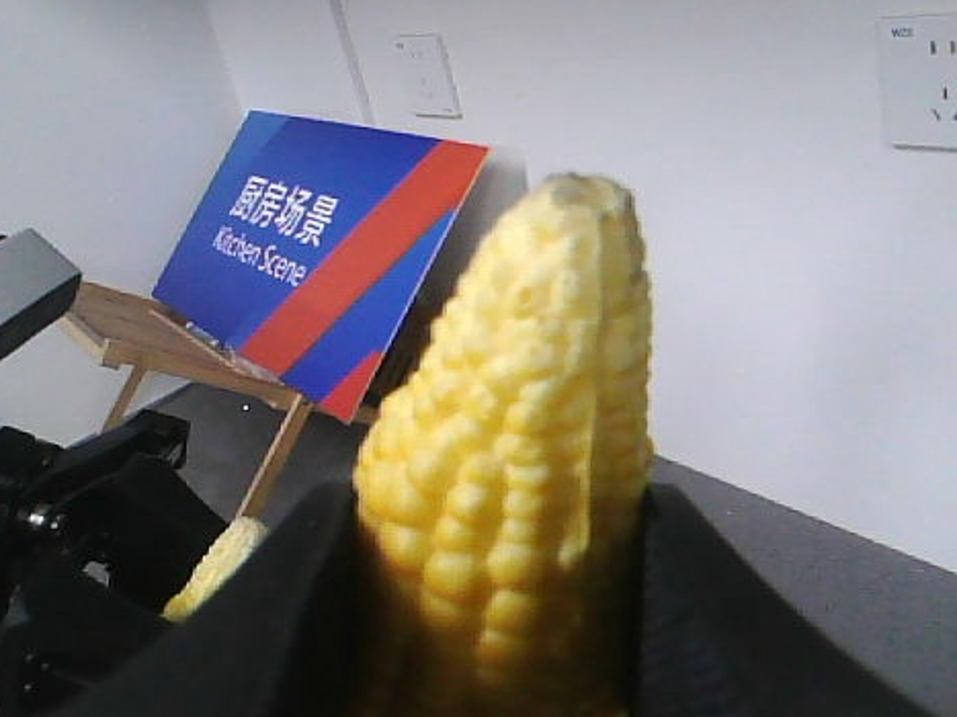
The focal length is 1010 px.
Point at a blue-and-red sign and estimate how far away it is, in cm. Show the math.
Position in the image: (318, 228)
Opposite edges: (250, 358), (368, 129)
Apparent size = √((368 − 250)² + (358 − 129)²) = 258 px
Actual size ≈ 28.8 cm
Distance = focal length × actual size / apparent size = 1010 × 28.8 / 258 = 112.7 cm
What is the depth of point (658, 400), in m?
1.00
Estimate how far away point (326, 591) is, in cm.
9.4
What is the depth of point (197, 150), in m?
1.41
